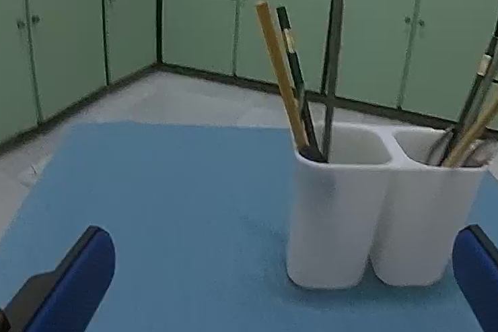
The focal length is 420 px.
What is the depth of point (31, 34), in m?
1.320
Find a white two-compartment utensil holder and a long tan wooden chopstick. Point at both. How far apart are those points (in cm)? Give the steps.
White two-compartment utensil holder: pixel (339, 197), depth ≈ 28.5 cm
Long tan wooden chopstick: pixel (272, 33), depth ≈ 25.0 cm
Gap in the image plane ≈ 11.7 cm
Depth gap = 28.5 − 25.0 = 3.5 cm
Straight-line distance = √(gap in the image plane² + depth gap²) = √(11.7² + 3.5²) = 12.2 cm
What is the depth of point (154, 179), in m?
0.446
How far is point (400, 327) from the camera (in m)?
0.289
